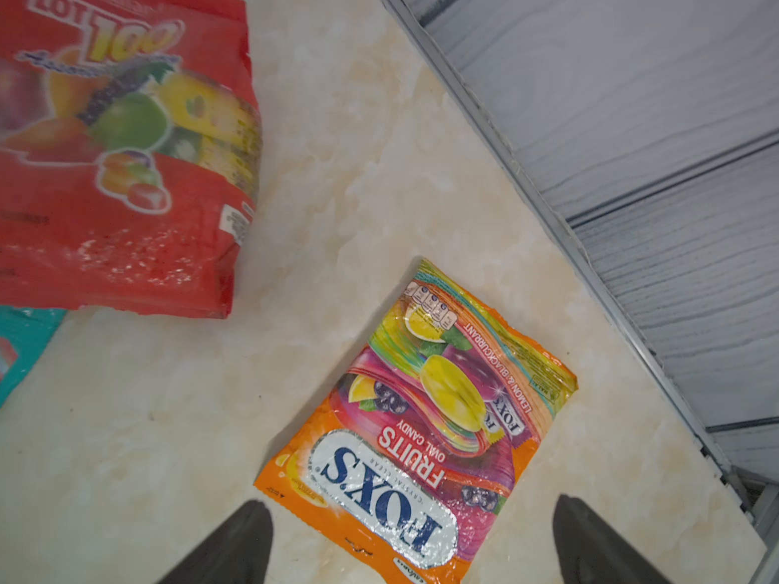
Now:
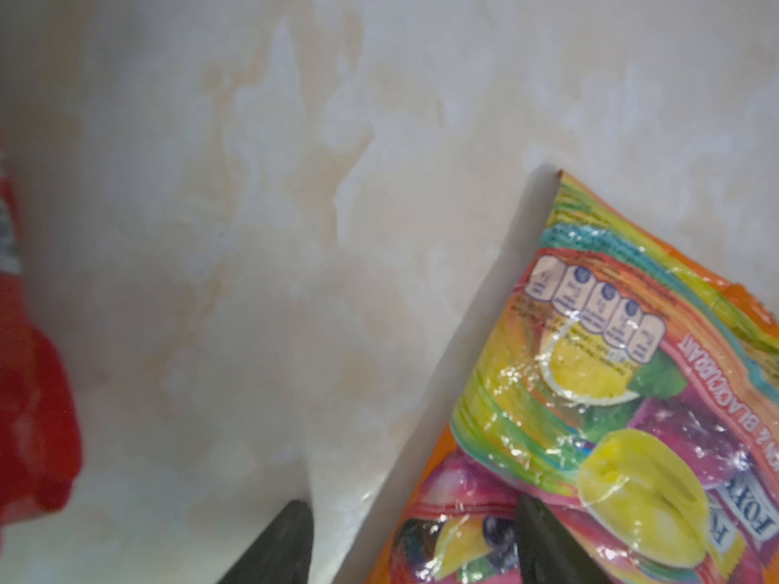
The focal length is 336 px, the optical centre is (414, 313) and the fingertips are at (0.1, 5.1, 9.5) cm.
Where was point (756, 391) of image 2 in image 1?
[507, 359]
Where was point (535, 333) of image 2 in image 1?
[404, 307]
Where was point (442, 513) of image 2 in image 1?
[357, 371]
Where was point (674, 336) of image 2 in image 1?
[462, 323]
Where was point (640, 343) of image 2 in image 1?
[446, 321]
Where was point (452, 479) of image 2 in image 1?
[364, 357]
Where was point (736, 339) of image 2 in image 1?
[495, 333]
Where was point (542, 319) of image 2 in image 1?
[407, 302]
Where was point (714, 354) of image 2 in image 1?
[483, 336]
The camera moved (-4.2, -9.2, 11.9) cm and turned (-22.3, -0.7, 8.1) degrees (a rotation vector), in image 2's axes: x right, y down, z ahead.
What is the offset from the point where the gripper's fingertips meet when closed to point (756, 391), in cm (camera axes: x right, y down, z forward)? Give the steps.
Same point in image 1: (507, 359)
Lens distortion: small
With the camera's turn undone = (507, 359) rotated by (22.3, 0.7, -8.1) degrees = (511, 212)
Parallax in x = 511 - 756 = -245 px
Pixels from centre = 511 - 414 = 97 px
Depth = (focal length × move right - pixels from centre × move ahead) / parallax = (336 × (-4.2) - 97 × 11.9) / (-245) = (-1411.2 - 1154.3) / (-245) = -2565.5 / (-245) = 10.5 cm
Right of the camera ≈ 10.7 cm
Down from the camera ≈ 2.2 cm
From the fingertips = (right, down, depth) - fingertips = (10.7, 2.2, 10.5) - (0.1, 5.1, 9.5) = (10.6, -2.9, 1.0) cm
Is that point where the fingertips would close? no
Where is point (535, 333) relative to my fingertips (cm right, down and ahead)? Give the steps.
Same point in image 1: (404, 307)
Lens distortion: small
With the camera's turn undone = (404, 307) rotated by (22.3, 0.7, -8.1) degrees = (397, 170)
Parallax in y = 170 - 333 = -163 px
Pixels from centre = 170 - 313 = -143 px
Depth = (focal length × move down - pixels from centre × move ahead) / parallax = (336 × (-9.2) - (-143) × 11.9) / (-163) = (-3091.2 - (-1701.7)) / (-163) = -1389.5 / (-163) = 8.5 cm
Right of the camera = (x - centre x) × depth / focal length = (535 - 414) × 8.5 / 336 = 3.1 cm
Down from the camera = (y - centre y) × depth / focal length = (333 - 313) × 8.5 / 336 = 0.5 cm
From the fingertips = (right, down, depth) - fingertips = (3.1, 0.5, 8.5) - (0.1, 5.1, 9.5) = (3.0, -4.6, -1.0) cm
Is that point where the fingertips would close? no
